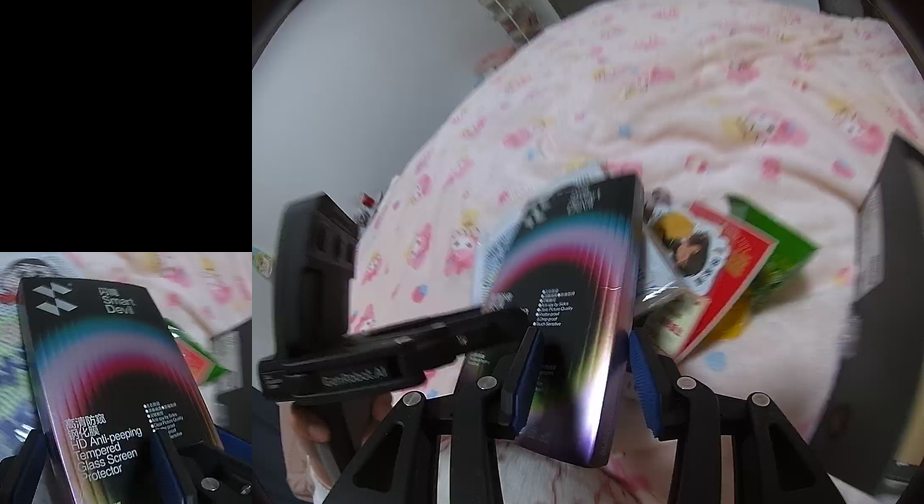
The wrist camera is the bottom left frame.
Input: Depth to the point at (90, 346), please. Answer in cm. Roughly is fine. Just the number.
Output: 14
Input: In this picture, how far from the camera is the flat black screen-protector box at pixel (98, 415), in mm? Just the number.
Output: 127
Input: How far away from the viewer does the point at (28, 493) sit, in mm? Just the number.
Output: 86
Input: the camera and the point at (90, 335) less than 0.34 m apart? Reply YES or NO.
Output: YES
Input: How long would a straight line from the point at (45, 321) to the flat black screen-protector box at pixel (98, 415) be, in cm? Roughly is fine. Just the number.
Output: 6
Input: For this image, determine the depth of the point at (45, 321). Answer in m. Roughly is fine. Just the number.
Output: 0.14
